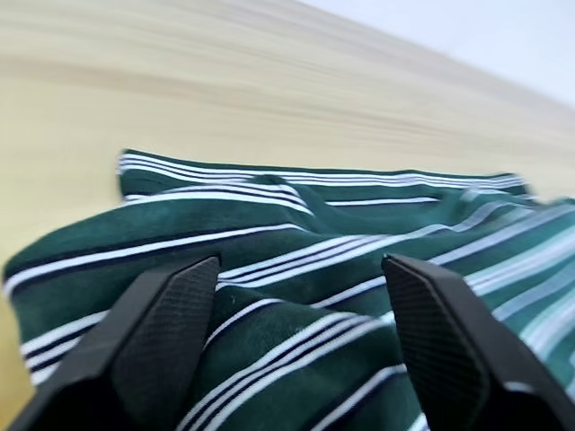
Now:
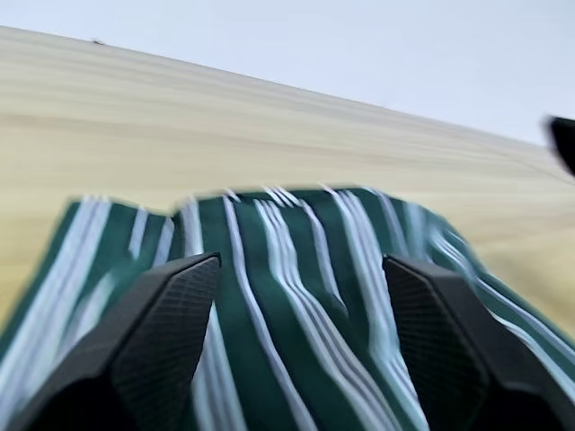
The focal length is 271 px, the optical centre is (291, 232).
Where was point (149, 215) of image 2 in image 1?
moved
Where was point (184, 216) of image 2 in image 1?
moved
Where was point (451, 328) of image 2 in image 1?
on the gripper
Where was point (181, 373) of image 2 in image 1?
on the gripper
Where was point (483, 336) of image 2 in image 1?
on the gripper
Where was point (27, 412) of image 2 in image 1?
on the gripper
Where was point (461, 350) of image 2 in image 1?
on the gripper
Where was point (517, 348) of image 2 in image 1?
on the gripper
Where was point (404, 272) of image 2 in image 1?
on the gripper
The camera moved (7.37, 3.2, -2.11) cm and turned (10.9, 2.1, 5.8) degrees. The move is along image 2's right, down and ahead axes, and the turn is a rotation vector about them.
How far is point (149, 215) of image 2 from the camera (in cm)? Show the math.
In image 1: it moved, so can't triangulate
Estimated depth ≈ 16.4 cm
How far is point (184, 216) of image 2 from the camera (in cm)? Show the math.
In image 1: it moved, so can't triangulate
Estimated depth ≈ 16.7 cm
